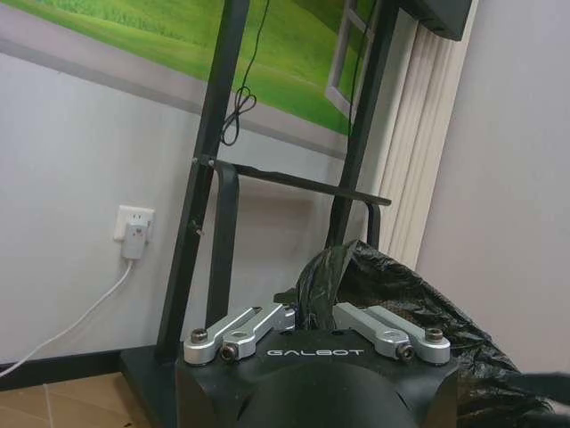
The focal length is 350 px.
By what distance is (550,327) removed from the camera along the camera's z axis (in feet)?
3.66

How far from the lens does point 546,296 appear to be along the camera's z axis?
44.57 inches

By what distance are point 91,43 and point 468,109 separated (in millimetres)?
1288

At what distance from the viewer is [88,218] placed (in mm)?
798

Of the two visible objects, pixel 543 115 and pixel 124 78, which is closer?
pixel 124 78

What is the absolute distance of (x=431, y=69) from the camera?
48.81 inches

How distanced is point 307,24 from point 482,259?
1011 mm

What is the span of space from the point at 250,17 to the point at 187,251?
2.091ft

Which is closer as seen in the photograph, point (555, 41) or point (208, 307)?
point (208, 307)

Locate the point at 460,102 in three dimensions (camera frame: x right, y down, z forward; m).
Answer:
(0.695, -0.464, 1.384)

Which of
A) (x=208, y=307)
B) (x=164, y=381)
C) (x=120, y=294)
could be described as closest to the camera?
(x=208, y=307)

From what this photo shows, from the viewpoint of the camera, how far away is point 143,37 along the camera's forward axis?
0.79 metres

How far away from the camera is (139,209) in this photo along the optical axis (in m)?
0.86

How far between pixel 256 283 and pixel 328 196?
396mm

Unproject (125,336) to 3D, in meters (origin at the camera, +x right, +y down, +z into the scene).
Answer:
(-0.418, 0.306, 0.908)

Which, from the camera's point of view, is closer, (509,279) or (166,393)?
(166,393)

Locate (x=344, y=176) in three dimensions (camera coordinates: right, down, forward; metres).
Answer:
(0.190, -0.137, 1.148)

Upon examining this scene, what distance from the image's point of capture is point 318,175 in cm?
120.7

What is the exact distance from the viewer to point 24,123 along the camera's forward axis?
691 millimetres

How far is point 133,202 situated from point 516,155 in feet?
4.12

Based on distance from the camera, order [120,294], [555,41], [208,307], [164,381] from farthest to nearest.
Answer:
[555,41], [120,294], [164,381], [208,307]

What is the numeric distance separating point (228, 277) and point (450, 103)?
1.14m

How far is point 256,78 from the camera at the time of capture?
98.3 cm
